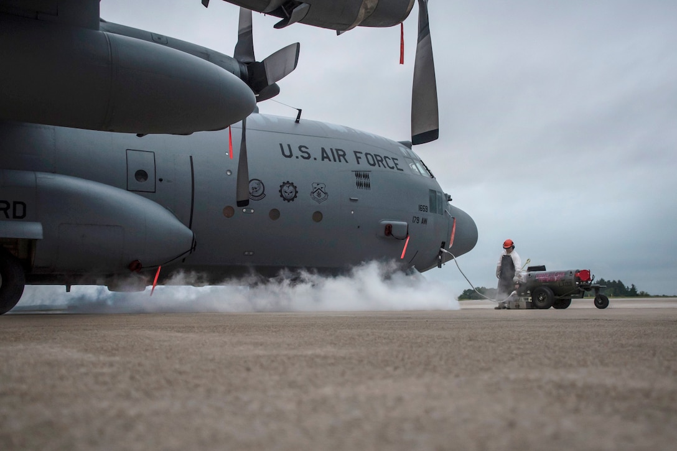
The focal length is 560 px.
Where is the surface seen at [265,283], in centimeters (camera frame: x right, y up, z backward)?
(-151, -120, -1159)

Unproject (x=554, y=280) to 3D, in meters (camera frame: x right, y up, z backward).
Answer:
(4.35, -1.11, -11.27)

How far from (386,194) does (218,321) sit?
7.42 meters

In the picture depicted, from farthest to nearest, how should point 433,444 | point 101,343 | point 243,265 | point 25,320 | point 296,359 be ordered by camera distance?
point 243,265 → point 25,320 → point 101,343 → point 296,359 → point 433,444

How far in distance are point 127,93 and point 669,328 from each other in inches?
185

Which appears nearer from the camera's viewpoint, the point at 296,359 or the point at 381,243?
the point at 296,359

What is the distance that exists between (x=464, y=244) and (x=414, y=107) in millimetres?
8521

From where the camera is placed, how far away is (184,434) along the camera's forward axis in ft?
2.85

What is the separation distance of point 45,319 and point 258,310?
5.03 meters

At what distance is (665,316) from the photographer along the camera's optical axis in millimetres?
5629

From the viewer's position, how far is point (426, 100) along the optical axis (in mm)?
6152

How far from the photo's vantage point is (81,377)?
5.03 ft

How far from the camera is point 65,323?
5008 millimetres

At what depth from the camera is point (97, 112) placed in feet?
16.8

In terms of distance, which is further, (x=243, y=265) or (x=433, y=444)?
(x=243, y=265)

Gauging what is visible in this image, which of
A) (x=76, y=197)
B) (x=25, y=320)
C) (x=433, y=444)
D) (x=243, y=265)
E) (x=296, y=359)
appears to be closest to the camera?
(x=433, y=444)

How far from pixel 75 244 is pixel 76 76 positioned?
3.96m

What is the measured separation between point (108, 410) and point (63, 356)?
1.20 metres

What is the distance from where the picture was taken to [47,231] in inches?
311

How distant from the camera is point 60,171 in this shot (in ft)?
28.5

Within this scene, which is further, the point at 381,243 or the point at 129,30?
the point at 381,243

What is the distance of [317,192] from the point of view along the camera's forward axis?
11.1m

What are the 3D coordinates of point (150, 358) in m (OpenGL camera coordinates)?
(-0.67, -0.47, -1.99)
